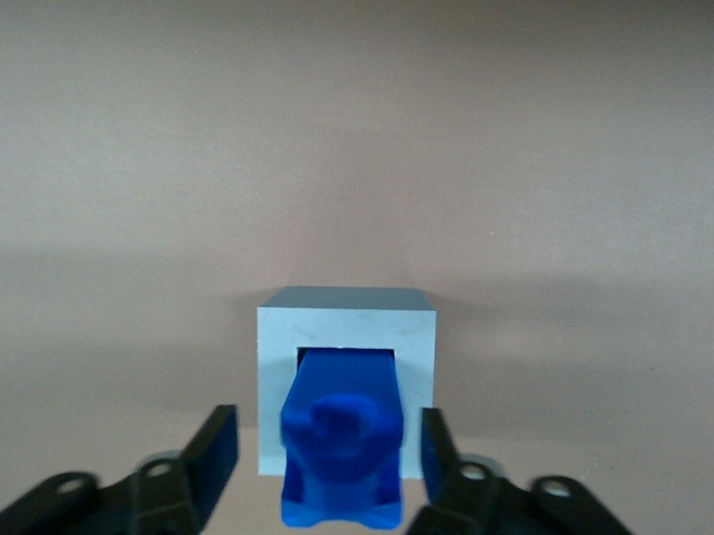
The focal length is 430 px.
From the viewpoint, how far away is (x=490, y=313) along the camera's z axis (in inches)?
11.55

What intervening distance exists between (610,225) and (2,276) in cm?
41.3

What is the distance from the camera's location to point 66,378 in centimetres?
29.7

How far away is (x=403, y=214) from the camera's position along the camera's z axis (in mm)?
286

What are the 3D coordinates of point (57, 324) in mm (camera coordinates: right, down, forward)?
(-210, 39, 293)

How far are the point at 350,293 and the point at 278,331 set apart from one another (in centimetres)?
6.2

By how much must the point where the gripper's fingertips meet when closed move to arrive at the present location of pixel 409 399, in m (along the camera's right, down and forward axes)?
(0.034, 0.014, 0.064)

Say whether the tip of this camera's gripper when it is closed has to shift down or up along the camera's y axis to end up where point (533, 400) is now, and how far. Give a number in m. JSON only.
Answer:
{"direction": "down", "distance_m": 0.040}

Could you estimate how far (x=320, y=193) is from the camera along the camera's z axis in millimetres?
285

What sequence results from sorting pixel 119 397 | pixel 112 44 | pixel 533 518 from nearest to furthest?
pixel 533 518 → pixel 112 44 → pixel 119 397

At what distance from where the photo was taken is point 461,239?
288 mm

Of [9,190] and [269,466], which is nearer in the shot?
[269,466]

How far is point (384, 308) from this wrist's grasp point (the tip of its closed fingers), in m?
0.077

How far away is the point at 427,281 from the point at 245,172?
141mm

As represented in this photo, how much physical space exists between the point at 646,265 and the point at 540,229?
7.8 cm

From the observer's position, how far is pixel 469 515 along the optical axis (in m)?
0.085

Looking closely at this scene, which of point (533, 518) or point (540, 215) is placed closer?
point (533, 518)

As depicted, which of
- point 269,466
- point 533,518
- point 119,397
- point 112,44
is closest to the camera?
point 533,518

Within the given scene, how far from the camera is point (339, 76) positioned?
0.277 metres

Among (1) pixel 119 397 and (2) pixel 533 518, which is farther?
(1) pixel 119 397

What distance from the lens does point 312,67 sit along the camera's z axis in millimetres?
276

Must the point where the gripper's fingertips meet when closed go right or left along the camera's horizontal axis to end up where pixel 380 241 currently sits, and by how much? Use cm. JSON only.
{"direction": "right", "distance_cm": 2.2}

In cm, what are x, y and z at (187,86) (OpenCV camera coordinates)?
(-11.3, -11.8, 27.7)

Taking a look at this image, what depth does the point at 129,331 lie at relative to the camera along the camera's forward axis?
0.963ft

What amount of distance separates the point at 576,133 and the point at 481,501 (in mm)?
261

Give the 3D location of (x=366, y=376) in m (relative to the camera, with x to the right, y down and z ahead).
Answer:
(0.002, 0.048, 0.190)

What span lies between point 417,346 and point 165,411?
19.5 cm
